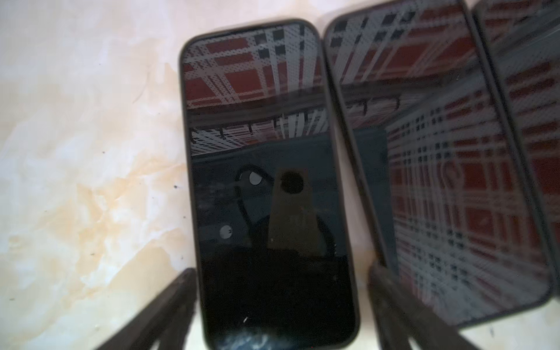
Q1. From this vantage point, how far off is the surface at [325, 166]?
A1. 0.098 meters

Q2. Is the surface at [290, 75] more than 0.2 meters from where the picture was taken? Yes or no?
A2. No

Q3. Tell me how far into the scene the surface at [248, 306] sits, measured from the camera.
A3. 0.095 meters

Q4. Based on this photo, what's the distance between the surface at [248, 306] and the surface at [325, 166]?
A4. 0.074 meters

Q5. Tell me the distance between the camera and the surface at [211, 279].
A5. 0.096 meters

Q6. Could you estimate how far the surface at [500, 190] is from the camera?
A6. 0.095 meters

